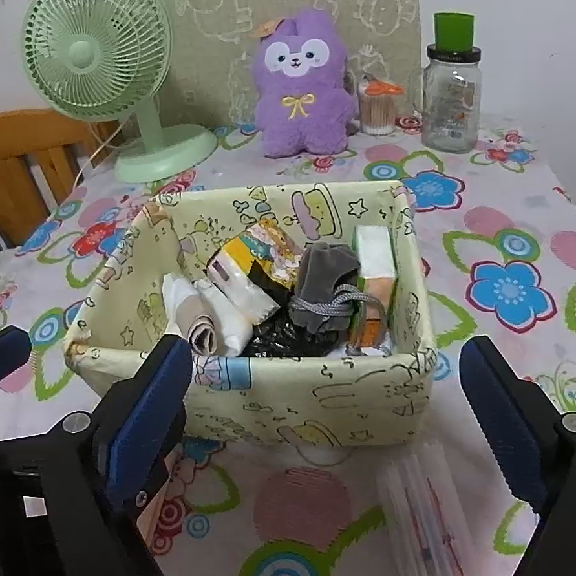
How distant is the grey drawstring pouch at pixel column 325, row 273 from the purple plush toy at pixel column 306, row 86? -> That's roughly 0.357 meters.
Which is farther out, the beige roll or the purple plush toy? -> That's the purple plush toy.
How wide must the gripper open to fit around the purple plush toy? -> roughly 0.124 meters
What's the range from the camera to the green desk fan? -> Somewhere near 0.389 meters.
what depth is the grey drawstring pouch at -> The depth is 0.227 meters.
